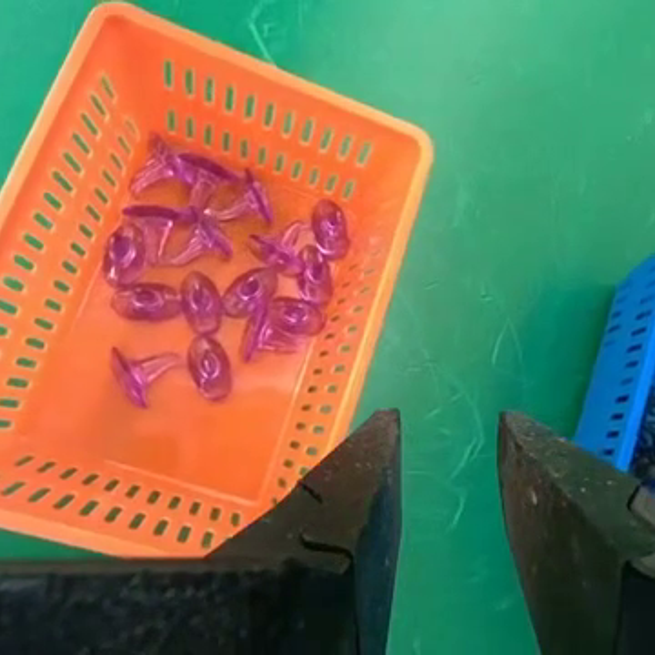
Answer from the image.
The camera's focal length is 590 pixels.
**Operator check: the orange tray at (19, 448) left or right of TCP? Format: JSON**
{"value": "left"}

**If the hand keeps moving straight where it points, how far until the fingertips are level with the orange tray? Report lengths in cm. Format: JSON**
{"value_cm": 7.6}

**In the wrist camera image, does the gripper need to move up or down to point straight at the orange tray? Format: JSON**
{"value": "down"}

